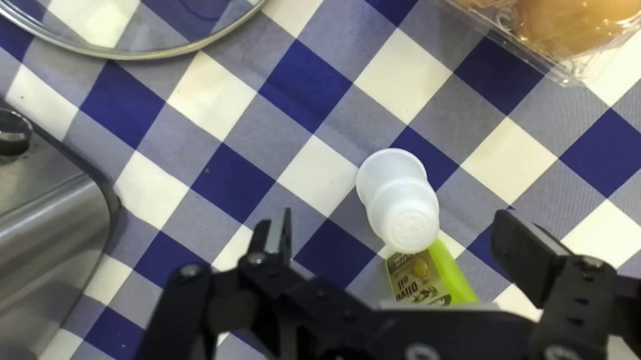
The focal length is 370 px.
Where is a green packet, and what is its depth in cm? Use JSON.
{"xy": [428, 281], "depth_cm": 19.8}
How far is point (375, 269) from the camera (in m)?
0.26
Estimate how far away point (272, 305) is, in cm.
10.0
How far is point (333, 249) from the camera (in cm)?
26.0
